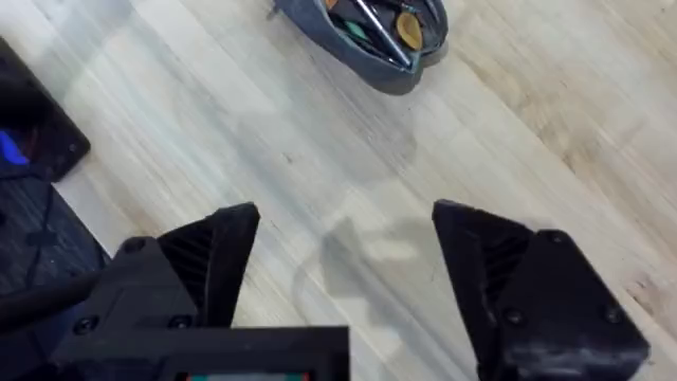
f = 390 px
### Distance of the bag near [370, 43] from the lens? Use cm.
40.0 cm

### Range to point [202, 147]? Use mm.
450 mm

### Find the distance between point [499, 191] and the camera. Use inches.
16.0 in

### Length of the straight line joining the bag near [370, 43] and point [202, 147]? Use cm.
22.3 cm

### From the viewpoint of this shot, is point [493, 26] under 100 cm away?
Yes

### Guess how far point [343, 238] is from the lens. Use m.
0.427 m

